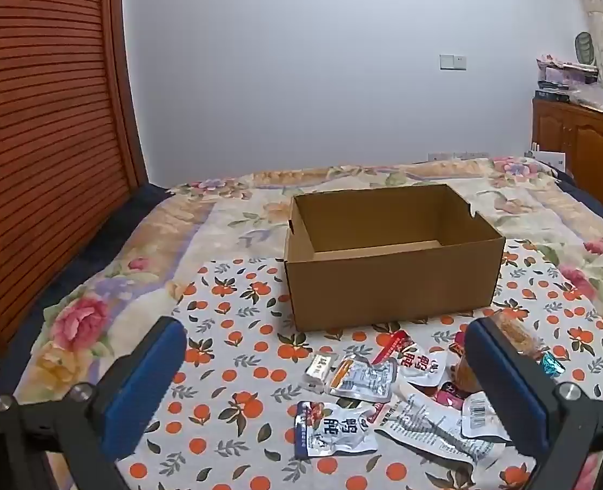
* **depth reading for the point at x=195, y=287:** 23.6 inches
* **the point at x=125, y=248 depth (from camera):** 27.1 inches
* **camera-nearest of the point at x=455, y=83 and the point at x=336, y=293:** The point at x=336, y=293
